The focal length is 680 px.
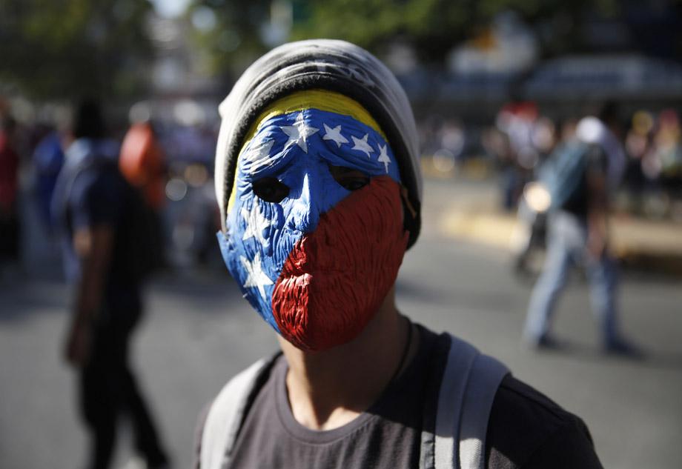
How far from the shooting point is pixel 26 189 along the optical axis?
59.5 feet

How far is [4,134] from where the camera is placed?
8.05 meters

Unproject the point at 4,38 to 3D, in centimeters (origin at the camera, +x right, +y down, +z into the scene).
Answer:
(-1411, -822, 2838)

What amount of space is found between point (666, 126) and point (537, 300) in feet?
34.5

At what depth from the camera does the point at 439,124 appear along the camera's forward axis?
28719 millimetres

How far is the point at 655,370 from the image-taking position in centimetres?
488

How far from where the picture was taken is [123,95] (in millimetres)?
35469

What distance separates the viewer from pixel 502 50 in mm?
32688

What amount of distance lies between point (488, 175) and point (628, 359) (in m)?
16.7

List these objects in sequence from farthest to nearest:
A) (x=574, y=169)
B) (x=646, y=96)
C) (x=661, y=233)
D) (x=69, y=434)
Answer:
(x=646, y=96), (x=661, y=233), (x=574, y=169), (x=69, y=434)

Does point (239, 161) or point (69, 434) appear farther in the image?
point (69, 434)

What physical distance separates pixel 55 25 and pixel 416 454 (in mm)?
28955

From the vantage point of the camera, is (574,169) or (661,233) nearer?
(574,169)

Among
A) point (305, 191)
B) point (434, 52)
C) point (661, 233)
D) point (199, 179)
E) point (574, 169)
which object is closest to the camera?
point (305, 191)

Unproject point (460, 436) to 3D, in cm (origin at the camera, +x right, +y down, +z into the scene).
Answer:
(20, 34, 115)

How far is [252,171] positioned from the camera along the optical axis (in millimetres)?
1253

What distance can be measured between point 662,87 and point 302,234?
30.0 meters

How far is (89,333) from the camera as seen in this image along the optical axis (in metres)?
3.21

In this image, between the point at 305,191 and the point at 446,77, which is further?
the point at 446,77

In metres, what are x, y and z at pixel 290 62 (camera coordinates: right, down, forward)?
(-0.10, -0.33, 1.28)

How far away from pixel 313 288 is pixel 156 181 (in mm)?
6202

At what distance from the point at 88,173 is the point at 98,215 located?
24 cm

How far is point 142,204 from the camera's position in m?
3.47
